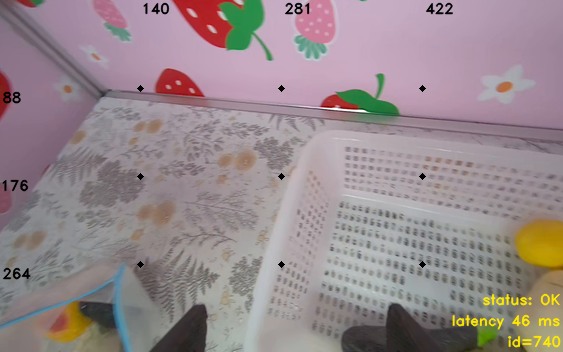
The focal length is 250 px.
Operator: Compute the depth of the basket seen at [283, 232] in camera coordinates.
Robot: 27.2 centimetres
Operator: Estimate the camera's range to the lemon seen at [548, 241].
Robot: 23.8 centimetres
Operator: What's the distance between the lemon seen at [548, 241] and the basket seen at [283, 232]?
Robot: 28.0 centimetres
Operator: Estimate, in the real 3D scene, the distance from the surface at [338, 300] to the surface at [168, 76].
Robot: 57.6 centimetres
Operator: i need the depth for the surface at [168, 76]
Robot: 59.5 centimetres
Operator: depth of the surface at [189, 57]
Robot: 52.1 centimetres
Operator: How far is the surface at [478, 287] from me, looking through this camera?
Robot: 27.9 centimetres
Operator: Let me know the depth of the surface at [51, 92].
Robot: 65.1 centimetres
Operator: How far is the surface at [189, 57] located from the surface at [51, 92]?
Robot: 40.8 centimetres
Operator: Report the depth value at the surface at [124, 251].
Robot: 44.5 centimetres
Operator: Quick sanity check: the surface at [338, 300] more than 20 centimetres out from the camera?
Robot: Yep
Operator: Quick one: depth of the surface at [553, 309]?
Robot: 20.6 centimetres
